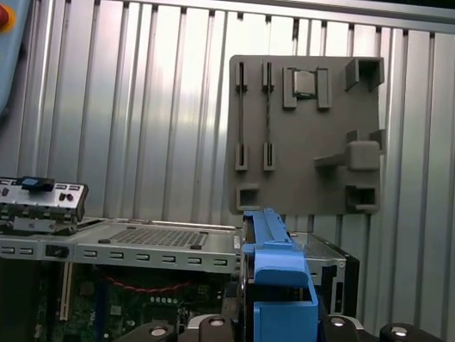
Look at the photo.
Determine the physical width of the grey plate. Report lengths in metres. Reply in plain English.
For the grey plate, the width is 0.204 m.
